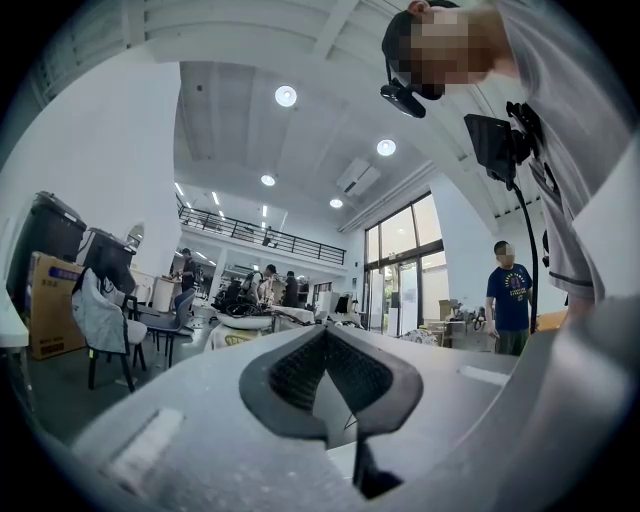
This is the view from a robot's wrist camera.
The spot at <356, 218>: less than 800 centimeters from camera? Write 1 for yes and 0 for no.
1
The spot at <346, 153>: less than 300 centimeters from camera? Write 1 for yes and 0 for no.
0
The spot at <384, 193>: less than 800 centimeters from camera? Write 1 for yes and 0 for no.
1
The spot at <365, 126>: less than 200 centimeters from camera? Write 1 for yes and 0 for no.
0
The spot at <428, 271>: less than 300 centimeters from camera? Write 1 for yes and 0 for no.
0
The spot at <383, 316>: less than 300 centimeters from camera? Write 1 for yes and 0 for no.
0
